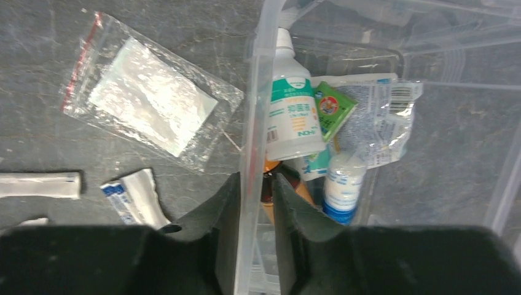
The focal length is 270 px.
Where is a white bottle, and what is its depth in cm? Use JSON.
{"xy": [348, 166], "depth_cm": 20.9}
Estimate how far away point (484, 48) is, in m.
0.264
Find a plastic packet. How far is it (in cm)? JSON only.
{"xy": [138, 92], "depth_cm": 22.7}
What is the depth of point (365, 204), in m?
0.291
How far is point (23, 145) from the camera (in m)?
0.225
